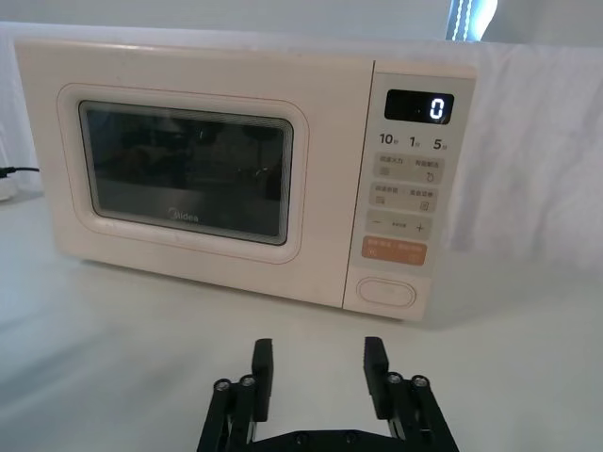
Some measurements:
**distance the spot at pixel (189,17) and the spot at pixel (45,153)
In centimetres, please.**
42 centimetres

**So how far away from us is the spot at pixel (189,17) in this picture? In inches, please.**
27 inches

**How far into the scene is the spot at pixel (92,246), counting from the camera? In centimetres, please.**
43 centimetres

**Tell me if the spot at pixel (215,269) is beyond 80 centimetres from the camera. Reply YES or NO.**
NO

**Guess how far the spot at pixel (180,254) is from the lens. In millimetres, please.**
409 millimetres

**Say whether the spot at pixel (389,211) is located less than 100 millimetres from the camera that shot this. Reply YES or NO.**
NO

